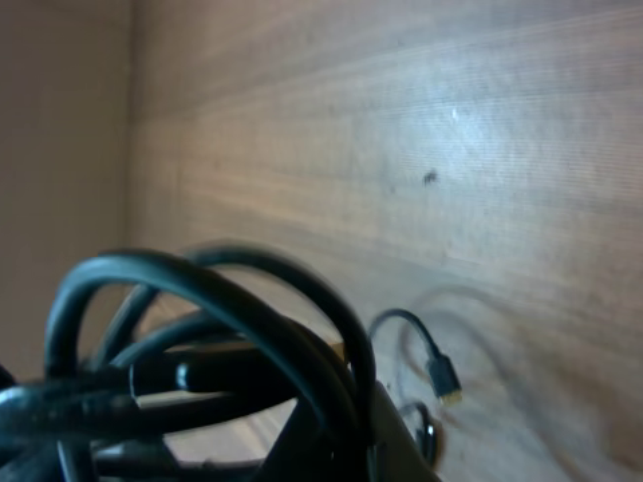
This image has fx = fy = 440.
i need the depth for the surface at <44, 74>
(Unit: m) 0.732
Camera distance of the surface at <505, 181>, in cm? 25.3
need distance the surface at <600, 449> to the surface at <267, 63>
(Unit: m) 0.428
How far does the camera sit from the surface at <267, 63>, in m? 0.454
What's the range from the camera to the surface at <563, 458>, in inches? 9.0
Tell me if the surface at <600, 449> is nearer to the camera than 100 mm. no
